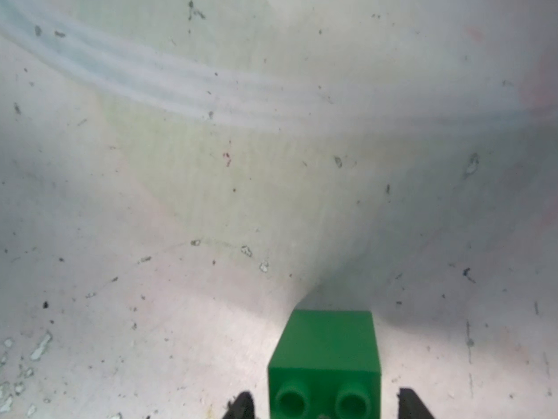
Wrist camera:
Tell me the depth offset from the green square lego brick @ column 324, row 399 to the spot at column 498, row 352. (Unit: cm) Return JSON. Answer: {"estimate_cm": 2.7}
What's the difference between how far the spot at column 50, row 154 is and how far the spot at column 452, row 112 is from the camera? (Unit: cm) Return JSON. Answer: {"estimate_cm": 3.9}
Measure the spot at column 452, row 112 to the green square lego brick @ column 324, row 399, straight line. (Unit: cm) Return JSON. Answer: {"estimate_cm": 10.0}
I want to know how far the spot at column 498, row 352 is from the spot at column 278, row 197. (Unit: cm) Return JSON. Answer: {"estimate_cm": 10.5}
